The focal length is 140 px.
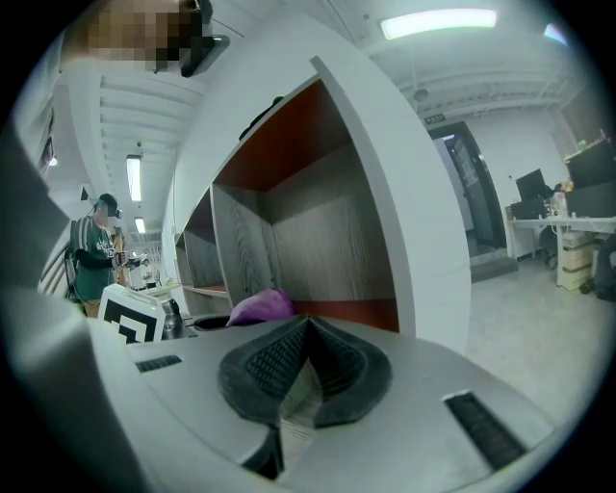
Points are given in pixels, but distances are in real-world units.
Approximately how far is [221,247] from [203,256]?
1.047ft

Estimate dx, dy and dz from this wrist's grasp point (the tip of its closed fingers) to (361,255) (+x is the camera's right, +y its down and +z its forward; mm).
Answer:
(95, -31, 123)

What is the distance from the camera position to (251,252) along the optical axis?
11.18 inches

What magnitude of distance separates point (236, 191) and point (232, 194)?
0.050 ft

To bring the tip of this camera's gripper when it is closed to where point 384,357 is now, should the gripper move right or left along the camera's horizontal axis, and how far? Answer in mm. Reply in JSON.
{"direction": "right", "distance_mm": 41}

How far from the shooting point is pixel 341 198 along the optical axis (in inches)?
9.43

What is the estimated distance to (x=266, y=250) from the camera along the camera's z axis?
0.315 meters

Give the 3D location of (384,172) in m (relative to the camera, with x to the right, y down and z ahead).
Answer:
(0.051, -0.046, 0.084)

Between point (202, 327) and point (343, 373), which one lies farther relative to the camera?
point (202, 327)

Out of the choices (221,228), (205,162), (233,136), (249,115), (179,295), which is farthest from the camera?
(179,295)

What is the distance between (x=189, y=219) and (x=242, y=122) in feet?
1.238

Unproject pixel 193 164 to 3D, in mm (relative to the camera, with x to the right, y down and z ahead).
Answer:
(-769, -528, 760)

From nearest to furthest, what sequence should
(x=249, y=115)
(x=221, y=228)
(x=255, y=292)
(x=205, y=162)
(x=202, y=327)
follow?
(x=202, y=327)
(x=221, y=228)
(x=255, y=292)
(x=249, y=115)
(x=205, y=162)

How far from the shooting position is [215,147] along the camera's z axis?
53.7cm

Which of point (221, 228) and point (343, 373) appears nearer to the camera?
point (343, 373)

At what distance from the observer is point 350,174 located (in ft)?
0.740

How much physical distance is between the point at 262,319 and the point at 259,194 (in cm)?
27.2

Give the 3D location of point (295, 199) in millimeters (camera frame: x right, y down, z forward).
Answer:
(-27, -89, 296)

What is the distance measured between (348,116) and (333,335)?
0.510ft

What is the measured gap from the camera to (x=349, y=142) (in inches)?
8.49

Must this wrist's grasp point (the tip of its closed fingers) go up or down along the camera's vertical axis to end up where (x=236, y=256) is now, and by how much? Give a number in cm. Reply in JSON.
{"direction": "up", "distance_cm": 2.6}

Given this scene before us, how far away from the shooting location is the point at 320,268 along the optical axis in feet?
0.904

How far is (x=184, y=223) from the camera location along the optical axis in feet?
3.160

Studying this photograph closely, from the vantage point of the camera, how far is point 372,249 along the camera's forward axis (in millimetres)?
217

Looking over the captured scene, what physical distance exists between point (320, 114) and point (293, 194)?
0.168m

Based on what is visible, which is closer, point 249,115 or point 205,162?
point 249,115

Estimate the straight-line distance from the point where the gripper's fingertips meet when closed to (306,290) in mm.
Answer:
199
